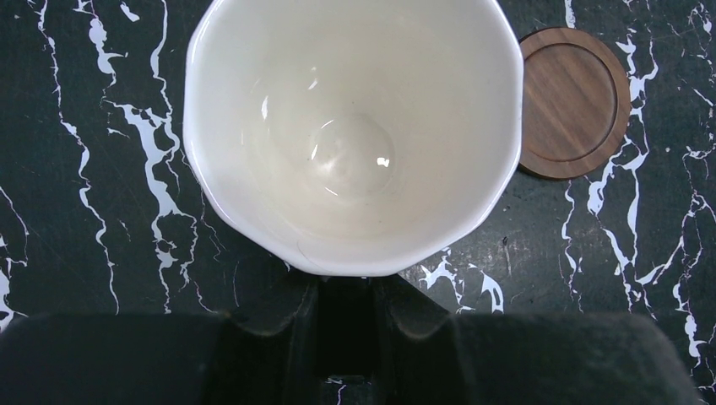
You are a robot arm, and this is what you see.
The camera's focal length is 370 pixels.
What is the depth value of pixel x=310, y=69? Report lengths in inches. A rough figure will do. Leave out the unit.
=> 5
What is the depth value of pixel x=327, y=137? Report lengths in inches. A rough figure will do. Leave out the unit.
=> 5
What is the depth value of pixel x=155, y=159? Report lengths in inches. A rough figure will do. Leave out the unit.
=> 8
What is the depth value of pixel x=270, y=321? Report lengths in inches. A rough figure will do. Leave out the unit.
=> 3
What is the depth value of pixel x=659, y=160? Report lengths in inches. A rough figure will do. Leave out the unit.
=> 9
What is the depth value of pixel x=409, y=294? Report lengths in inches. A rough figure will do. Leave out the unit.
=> 4
